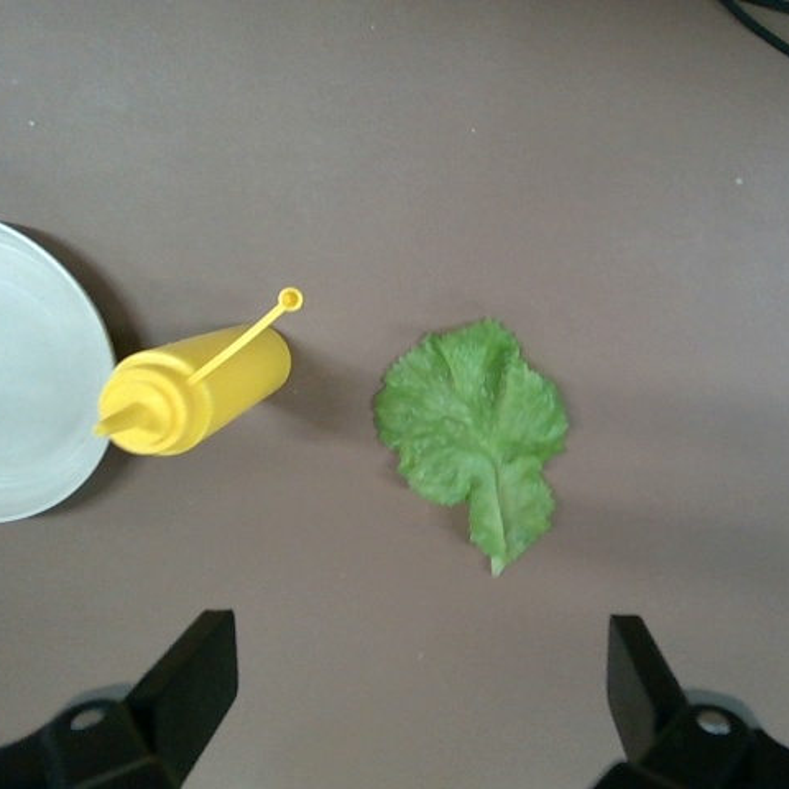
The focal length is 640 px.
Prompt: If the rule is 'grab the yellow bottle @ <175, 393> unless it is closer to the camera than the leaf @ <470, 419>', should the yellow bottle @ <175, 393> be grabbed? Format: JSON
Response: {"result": "no"}

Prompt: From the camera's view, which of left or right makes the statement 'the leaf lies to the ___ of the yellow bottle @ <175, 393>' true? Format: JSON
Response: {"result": "right"}

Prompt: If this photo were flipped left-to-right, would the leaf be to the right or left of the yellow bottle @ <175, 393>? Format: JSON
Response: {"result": "left"}

